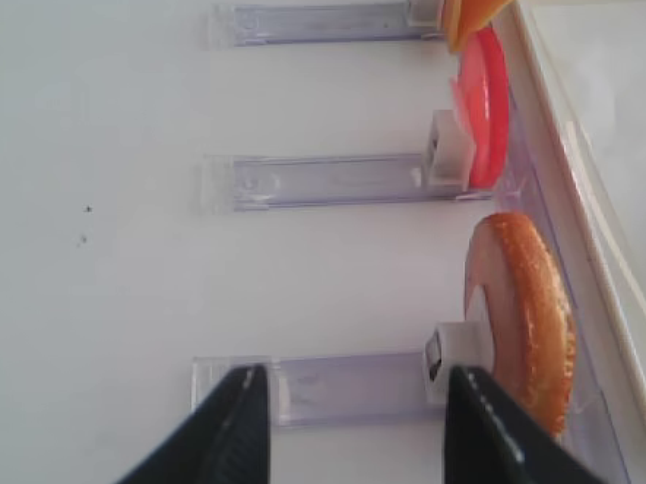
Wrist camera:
Operator: For this image, determine the depth of pixel 211,342.
Options: 60.4 in | 126.6 in | 13.7 in | 28.8 in
Robot: 13.7 in
Operator: For this image, determine the depth of pixel 268,221.
Options: 15.4 in | 7.6 in
Robot: 15.4 in
Operator: For this image, determine the depth of pixel 385,120.
Options: 9.2 in | 17.0 in
Robot: 17.0 in
Operator: For this image, determine the depth of pixel 377,320.
Options: 8.5 in | 22.9 in | 14.0 in | 5.2 in
Robot: 14.0 in
